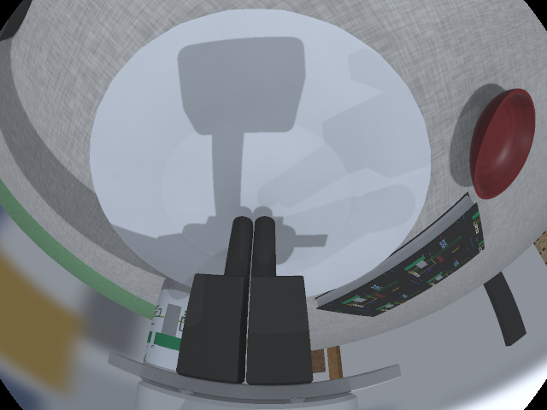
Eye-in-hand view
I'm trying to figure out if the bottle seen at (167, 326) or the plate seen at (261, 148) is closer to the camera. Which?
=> The plate.
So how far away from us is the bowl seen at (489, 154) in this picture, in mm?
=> 86 millimeters.
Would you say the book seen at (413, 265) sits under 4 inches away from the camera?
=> Nope.
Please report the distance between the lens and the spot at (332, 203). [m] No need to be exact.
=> 0.12 meters.
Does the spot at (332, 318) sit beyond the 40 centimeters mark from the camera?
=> Nope.
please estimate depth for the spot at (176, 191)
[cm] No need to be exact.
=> 11 centimeters.
